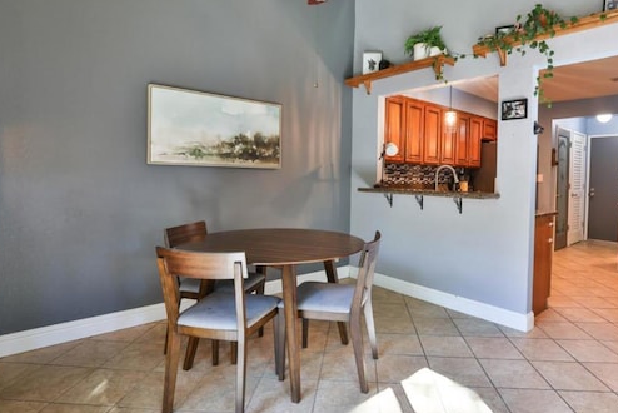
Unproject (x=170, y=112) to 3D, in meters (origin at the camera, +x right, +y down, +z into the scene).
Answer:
(-1.07, -0.75, 2.88)

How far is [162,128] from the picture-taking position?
287 centimetres

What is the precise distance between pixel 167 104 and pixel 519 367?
310 centimetres

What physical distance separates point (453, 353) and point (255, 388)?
4.28 feet

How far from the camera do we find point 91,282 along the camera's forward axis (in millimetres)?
2772

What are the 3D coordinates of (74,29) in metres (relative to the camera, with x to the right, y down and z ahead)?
(-1.58, -1.21, 2.52)

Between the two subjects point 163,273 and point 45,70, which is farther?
point 45,70

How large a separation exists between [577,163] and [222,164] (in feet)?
21.5

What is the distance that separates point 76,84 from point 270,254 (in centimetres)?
186

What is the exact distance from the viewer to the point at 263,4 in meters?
3.27

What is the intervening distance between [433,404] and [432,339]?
77cm

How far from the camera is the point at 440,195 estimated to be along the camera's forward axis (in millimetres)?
3058

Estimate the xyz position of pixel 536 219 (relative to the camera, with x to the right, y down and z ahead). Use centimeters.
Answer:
(186, 11, 276)

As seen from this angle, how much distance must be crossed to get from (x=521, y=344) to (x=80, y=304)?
10.3 ft

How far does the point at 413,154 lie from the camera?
4253 mm

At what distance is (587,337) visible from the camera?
256cm

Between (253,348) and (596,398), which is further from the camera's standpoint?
(253,348)

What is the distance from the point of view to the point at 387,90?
11.9 ft

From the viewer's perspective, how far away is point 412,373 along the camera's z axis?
7.11 feet

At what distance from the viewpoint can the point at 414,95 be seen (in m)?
4.16

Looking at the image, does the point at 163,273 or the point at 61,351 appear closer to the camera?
the point at 163,273

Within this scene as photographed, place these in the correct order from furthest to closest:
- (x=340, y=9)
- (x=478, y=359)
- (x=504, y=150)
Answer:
(x=340, y=9), (x=504, y=150), (x=478, y=359)

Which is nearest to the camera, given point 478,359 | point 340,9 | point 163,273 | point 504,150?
point 163,273
